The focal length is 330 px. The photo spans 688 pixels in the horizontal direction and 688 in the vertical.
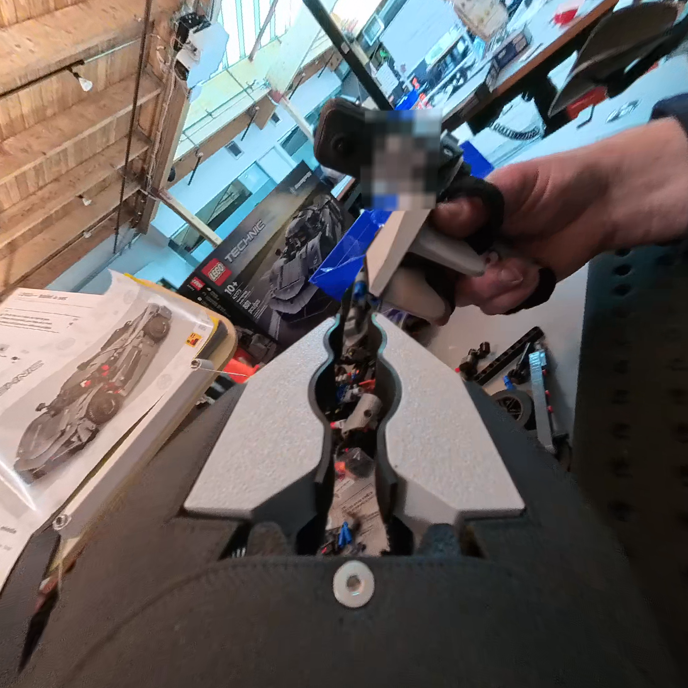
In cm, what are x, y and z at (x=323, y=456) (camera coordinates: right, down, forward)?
(-0.4, 2.5, 7.3)

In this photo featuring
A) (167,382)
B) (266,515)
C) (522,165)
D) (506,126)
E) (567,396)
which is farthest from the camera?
(506,126)

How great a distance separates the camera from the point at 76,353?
43.1 centimetres

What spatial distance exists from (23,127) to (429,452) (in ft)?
18.781

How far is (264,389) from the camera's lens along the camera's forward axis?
0.093m

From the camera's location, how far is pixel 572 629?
0.139ft

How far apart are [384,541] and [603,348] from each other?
21.2 centimetres

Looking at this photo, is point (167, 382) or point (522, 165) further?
point (167, 382)

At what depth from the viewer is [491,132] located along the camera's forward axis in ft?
7.530

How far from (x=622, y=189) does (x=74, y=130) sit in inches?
228.04

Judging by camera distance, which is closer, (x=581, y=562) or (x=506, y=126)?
(x=581, y=562)

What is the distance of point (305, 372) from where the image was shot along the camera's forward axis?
99 millimetres

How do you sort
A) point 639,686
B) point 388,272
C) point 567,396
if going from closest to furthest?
point 639,686, point 388,272, point 567,396

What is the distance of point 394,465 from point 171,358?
407mm

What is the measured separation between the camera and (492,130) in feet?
7.381

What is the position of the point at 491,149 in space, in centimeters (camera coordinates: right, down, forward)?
(104.7, -137.0, 235.5)

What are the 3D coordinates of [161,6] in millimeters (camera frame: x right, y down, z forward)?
(-1983, -3687, 3849)

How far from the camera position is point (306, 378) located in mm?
96

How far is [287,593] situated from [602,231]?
10.22 inches

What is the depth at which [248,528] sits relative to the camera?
0.061m

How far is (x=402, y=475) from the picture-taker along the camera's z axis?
68 millimetres

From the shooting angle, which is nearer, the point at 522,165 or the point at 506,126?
the point at 522,165
